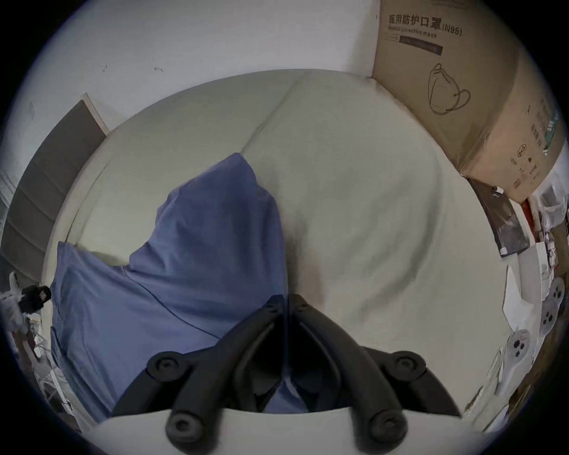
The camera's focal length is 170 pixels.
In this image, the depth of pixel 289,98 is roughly 291mm.
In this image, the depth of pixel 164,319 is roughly 121mm.
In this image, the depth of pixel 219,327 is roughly 115mm.
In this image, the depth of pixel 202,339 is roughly 110mm.
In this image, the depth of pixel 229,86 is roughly 386mm.
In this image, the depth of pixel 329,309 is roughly 120mm.
